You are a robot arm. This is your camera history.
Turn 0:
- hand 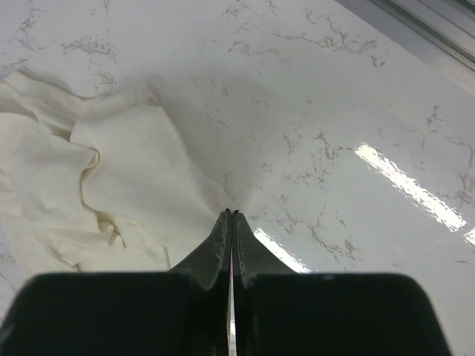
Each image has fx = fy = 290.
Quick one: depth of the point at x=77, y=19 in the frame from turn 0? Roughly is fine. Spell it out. thirty-one centimetres
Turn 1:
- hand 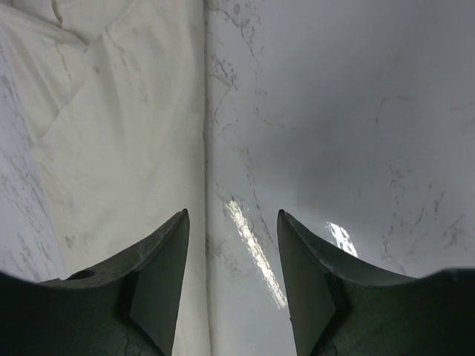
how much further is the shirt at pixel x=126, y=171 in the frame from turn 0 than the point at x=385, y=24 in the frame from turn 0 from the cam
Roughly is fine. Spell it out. four centimetres
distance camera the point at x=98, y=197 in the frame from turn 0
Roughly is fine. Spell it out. twenty-seven centimetres
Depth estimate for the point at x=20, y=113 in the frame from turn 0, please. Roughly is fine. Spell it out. thirty-three centimetres
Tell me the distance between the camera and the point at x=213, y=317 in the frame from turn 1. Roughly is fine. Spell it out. twenty-three centimetres
